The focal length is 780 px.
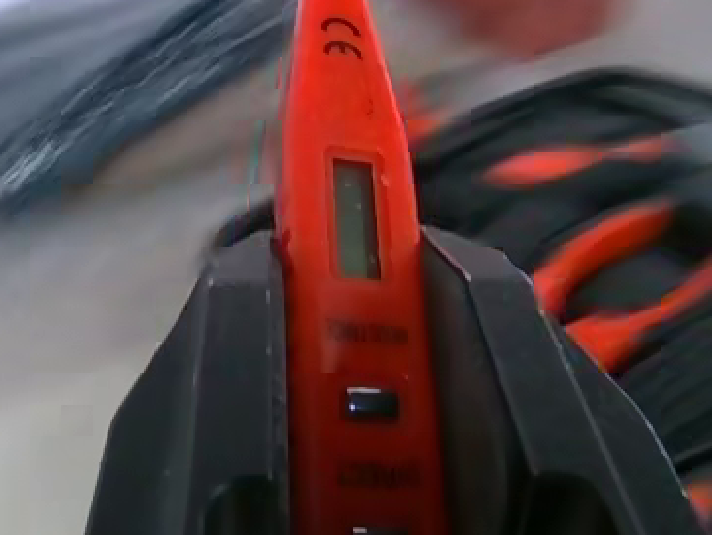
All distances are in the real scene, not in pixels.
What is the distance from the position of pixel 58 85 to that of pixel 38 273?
0.091 meters

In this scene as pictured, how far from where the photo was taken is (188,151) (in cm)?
33.7

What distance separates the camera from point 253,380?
0.067 m

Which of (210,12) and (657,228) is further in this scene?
(210,12)

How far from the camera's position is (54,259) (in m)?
0.295

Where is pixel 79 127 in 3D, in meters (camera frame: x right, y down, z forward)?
(-0.114, -0.058, 0.310)

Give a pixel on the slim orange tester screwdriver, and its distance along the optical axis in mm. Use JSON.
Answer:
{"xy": [344, 273], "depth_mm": 83}

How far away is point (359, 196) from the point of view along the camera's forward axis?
0.089 meters

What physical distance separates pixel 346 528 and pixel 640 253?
0.760 feet

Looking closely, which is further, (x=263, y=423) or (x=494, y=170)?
(x=494, y=170)

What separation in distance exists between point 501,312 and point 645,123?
0.294 metres

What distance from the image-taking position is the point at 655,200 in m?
0.294

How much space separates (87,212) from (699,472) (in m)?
0.240

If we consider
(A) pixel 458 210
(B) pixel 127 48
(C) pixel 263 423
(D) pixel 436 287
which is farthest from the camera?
(B) pixel 127 48

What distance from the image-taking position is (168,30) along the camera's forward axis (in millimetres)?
348

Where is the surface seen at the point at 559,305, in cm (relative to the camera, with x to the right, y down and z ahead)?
(6.4, 1.1, 25.4)

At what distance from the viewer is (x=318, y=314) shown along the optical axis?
0.080 metres

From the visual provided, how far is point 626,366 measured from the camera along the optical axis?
0.229 metres
